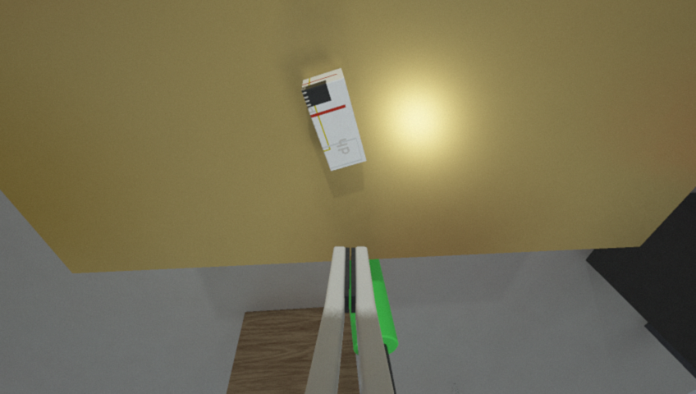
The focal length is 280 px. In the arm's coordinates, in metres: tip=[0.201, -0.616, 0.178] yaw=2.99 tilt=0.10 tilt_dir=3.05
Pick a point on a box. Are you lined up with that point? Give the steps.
Box: at (333, 119)
Going straight down, the gripper lands at: (334, 131)
Gap right in the picture ≈ -0.001 m
Gap up in the picture ≈ 0.011 m
Picture right, in the arm's axes = (cos(yaw), sin(yaw)) = (cos(2.99), sin(2.99)) = (-0.989, 0.151)
Picture up, in the arm's axes = (-sin(yaw), cos(yaw)) = (-0.151, -0.989)
Move = gap right · picture right + gap up · picture up = -0.001 · (-0.989, 0.151) + 0.011 · (-0.151, -0.989) = (-0.001, -0.011) m
Target = tip + move = (0.201, -0.616) + (-0.001, -0.011) = (0.200, -0.627) m
Length of the move = √((-0.001)² + (-0.011)²) = 0.011 m
Lined up (within 0.02 m)? 0.011 < 0.02, so yes
